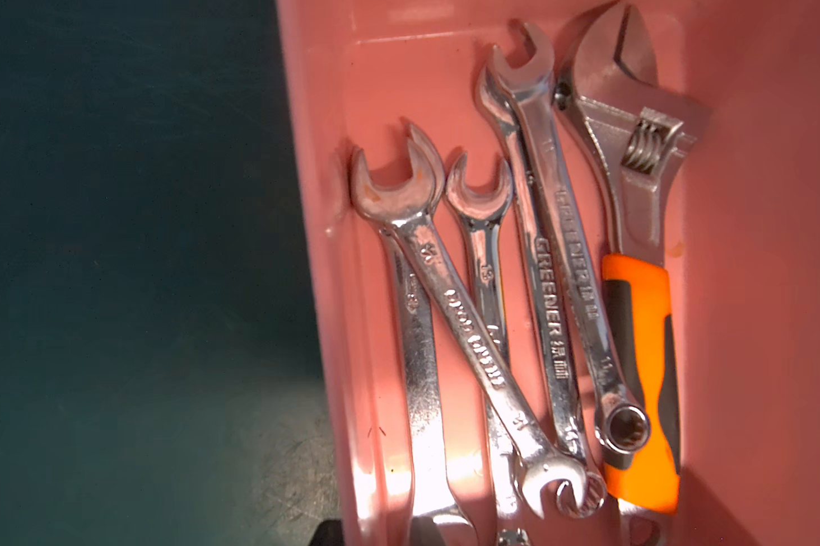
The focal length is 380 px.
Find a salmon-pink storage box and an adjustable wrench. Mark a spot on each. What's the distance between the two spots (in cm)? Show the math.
Salmon-pink storage box: at (787, 31), depth ≈ 11.0 cm
Adjustable wrench: at (638, 126), depth ≈ 13.1 cm
Gap across the image ≈ 3.5 cm
Depth gap = 13.1 - 11.0 = 2.1 cm
Straight-line distance = √(gap across the image² + depth gap²) = √(3.5² + 2.1²) = 4.1 cm
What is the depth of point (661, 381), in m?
0.144
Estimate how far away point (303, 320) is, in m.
0.150
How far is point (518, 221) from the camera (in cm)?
14.0
